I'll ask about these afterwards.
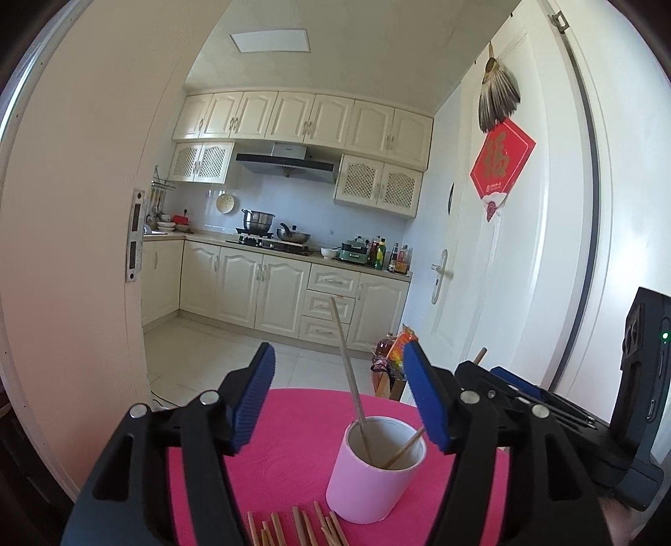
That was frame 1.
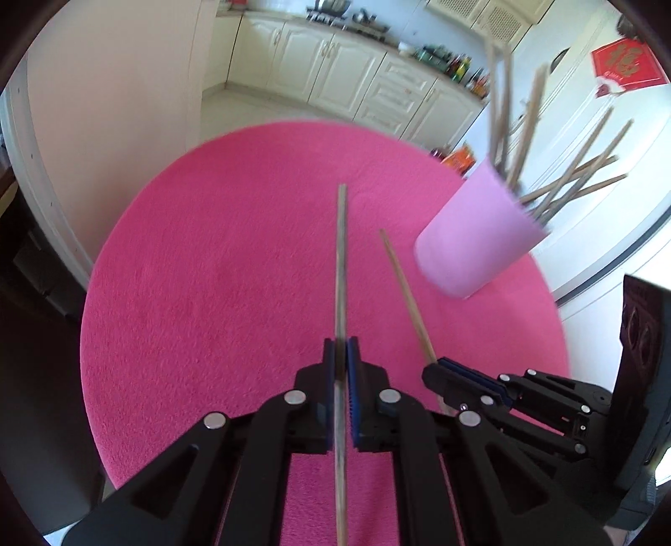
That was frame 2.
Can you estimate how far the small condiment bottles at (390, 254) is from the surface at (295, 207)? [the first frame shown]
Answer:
1.01 metres
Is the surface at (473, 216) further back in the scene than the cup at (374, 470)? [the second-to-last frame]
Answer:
yes
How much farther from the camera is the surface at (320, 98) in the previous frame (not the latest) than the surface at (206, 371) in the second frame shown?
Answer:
1.80 metres
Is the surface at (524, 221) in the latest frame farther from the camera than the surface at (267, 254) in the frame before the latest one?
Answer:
no
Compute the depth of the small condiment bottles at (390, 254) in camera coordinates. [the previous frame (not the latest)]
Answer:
2.27 metres
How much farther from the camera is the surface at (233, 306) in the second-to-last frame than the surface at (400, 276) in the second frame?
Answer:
1.91 metres
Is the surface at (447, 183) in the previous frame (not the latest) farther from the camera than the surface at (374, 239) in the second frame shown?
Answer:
yes
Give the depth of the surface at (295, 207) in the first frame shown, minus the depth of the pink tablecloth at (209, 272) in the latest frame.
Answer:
2.26 metres
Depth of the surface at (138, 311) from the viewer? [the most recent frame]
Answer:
0.13 metres
